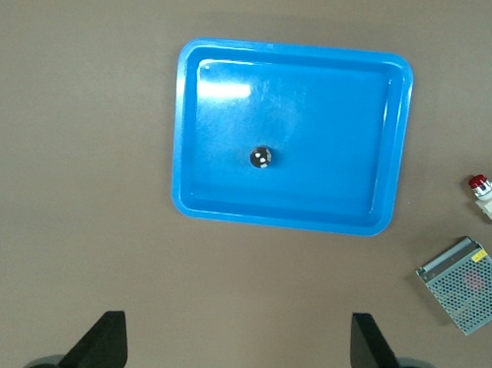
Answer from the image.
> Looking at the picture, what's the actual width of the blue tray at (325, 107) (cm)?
33.1 cm
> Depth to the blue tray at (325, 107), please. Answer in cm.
Estimated at 57.2 cm.
